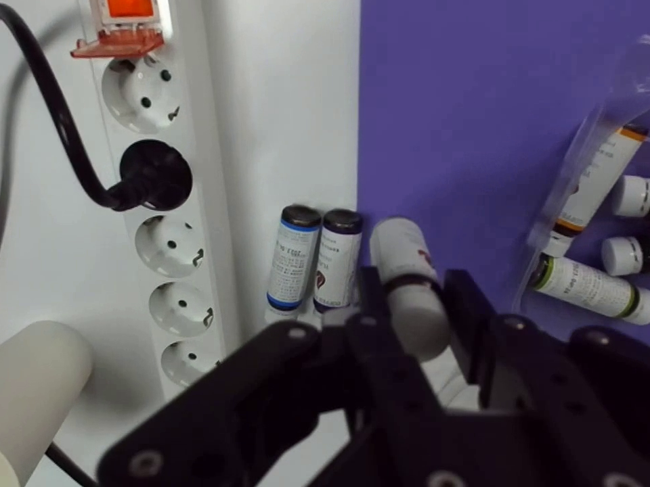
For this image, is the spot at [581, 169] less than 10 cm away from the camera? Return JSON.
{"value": false}
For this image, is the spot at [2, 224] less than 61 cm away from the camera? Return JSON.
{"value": true}
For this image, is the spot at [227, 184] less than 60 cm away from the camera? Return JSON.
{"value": true}
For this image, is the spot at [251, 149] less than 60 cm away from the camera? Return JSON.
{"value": true}
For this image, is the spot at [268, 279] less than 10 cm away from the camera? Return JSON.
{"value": false}
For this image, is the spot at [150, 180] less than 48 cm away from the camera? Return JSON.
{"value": true}
